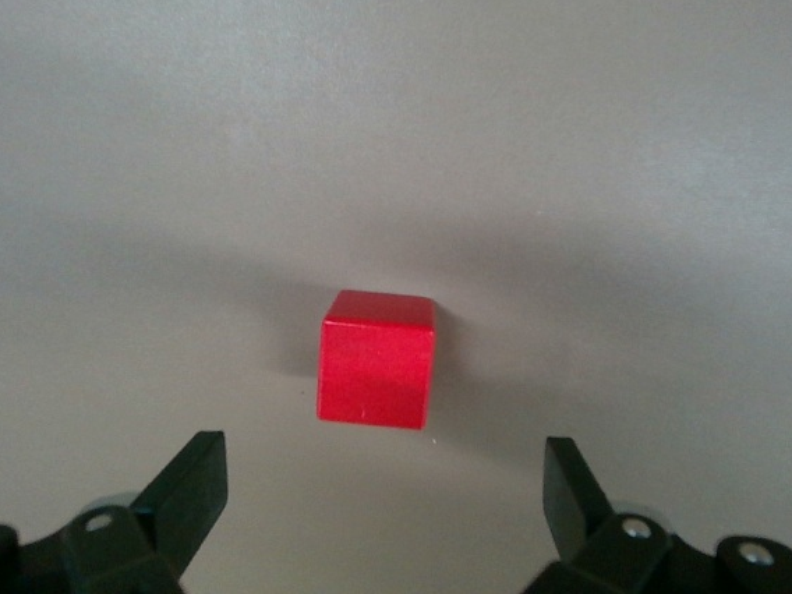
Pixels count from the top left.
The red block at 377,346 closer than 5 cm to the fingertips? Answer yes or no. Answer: No
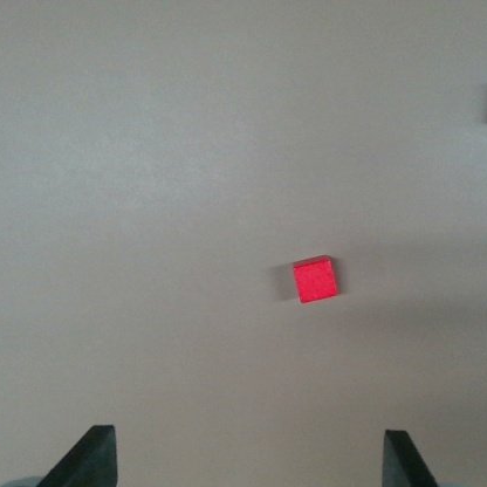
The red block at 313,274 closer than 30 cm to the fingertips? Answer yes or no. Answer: No
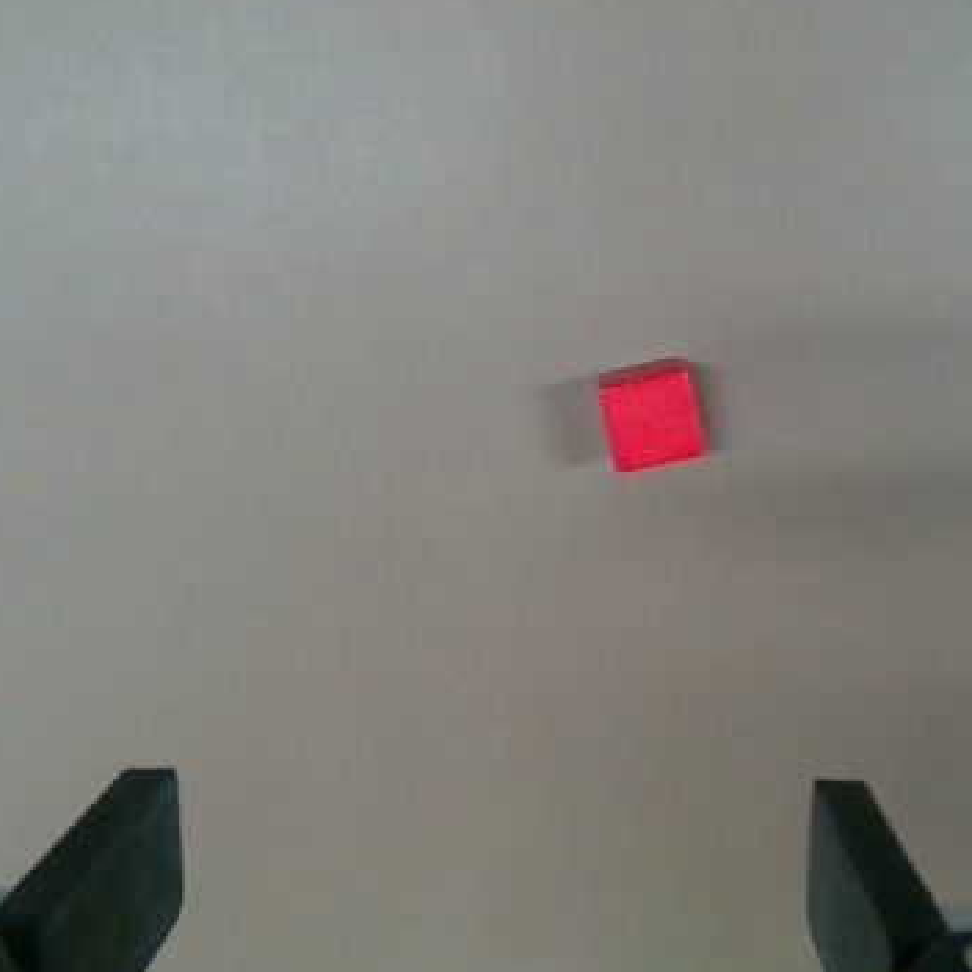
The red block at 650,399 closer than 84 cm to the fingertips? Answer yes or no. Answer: Yes
